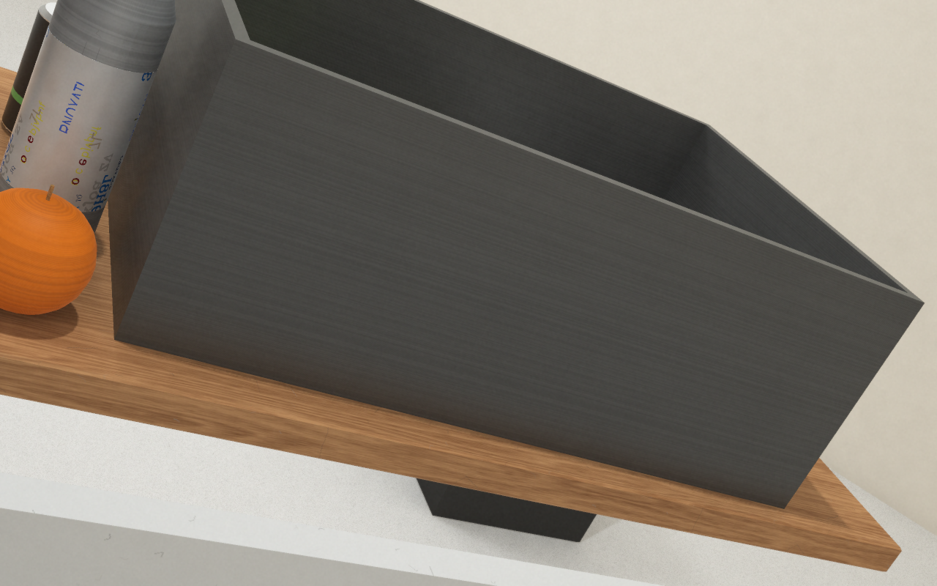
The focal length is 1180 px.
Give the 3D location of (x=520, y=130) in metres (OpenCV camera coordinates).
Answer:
(0.055, -0.169, 1.231)

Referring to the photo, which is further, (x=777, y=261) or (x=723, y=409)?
(x=723, y=409)

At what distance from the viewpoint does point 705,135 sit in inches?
50.64

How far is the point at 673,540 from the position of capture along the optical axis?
295.8cm

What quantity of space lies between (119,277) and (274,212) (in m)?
0.138

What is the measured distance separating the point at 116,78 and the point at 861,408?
345.0 cm

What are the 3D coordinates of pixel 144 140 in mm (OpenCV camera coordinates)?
(-244, -115, 891)

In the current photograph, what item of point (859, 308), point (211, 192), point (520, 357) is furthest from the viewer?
point (859, 308)

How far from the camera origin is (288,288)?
31.52 inches

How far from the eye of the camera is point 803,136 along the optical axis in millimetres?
3774

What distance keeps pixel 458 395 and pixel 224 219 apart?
230 mm

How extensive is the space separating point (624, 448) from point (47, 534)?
0.603m

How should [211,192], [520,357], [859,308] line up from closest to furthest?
1. [211,192]
2. [520,357]
3. [859,308]

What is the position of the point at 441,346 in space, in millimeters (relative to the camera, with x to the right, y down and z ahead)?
(-20, 39, 859)

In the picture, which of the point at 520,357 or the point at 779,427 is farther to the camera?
the point at 779,427

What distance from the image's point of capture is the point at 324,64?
44.78 inches

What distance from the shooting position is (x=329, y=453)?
827mm

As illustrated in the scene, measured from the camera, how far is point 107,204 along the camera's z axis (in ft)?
3.151

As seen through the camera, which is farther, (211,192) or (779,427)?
(779,427)

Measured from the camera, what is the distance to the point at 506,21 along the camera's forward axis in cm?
409.8

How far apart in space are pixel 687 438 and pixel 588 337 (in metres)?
0.148

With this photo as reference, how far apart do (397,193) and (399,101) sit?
6.5cm

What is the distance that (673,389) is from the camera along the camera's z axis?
94.1 cm
